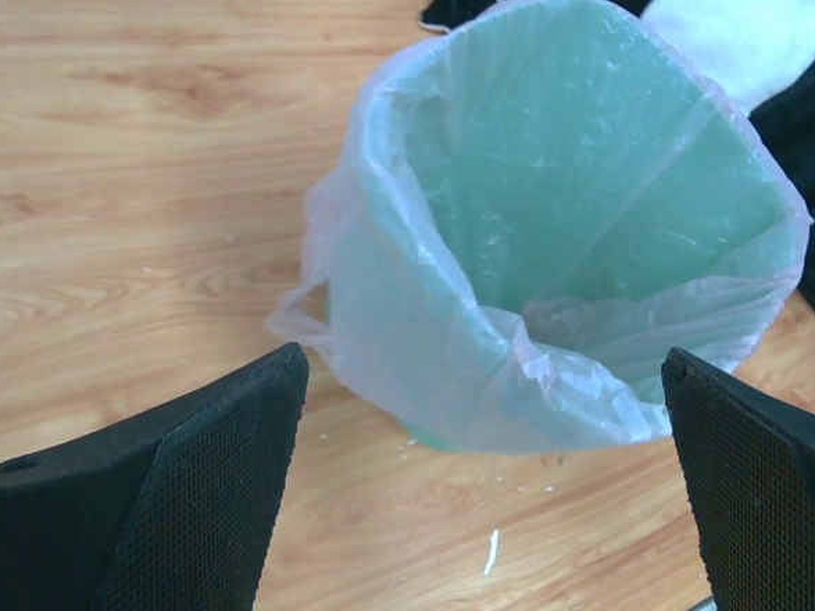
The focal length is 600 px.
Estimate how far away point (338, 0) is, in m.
0.603
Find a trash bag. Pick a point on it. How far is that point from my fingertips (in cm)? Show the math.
Where the fingertips would meet: pixel (481, 358), depth ≈ 14.9 cm
Trash bag: pixel (557, 215), depth ≈ 42.9 cm
Ahead = object depth − fingertip depth = 42.9 − 14.9 = 28.0 cm
Right of the fingertips ≈ 5.3 cm
Down from the fingertips ≈ -6.7 cm
Straight-line distance = √(ahead² + right² + down²) = √(28.0² + 5.3² + (-6.7)²) = 29.3 cm
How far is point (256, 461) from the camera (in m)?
0.119
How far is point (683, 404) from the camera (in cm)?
13.5
